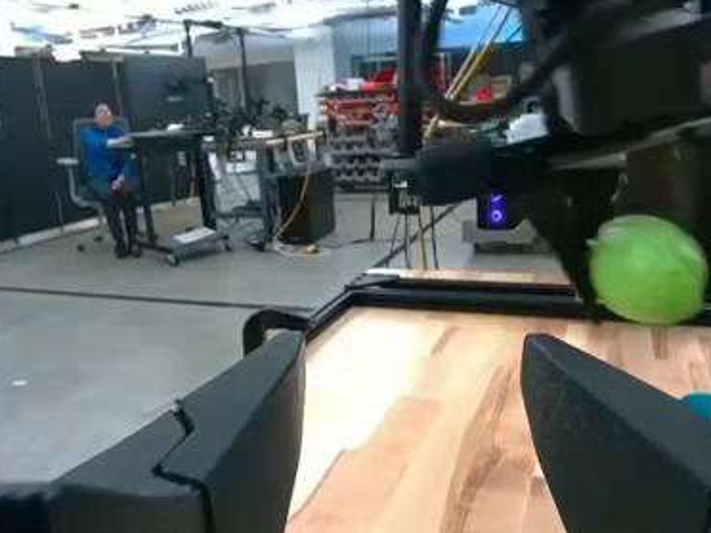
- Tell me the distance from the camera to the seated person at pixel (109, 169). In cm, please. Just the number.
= 426
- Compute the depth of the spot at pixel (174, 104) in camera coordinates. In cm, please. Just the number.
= 484
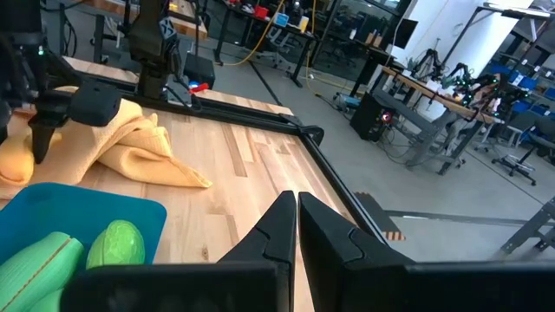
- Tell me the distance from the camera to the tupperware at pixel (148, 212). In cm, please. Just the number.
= 29
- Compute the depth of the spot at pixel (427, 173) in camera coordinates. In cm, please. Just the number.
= 332
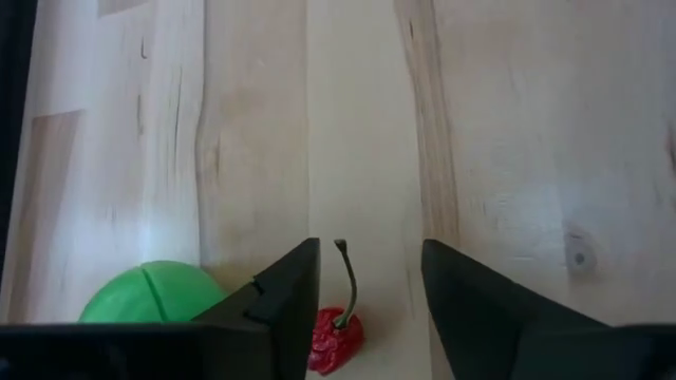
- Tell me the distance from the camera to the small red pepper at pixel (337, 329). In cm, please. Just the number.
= 12
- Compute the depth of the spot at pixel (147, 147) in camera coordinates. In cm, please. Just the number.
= 17
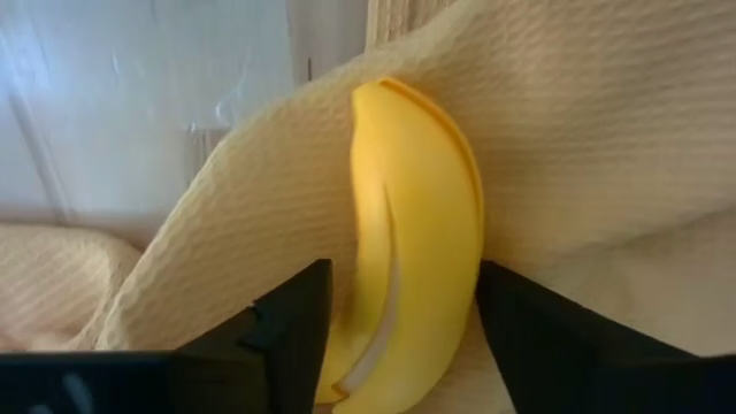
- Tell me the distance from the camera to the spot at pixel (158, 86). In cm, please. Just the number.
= 12
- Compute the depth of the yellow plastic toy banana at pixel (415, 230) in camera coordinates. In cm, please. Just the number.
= 9
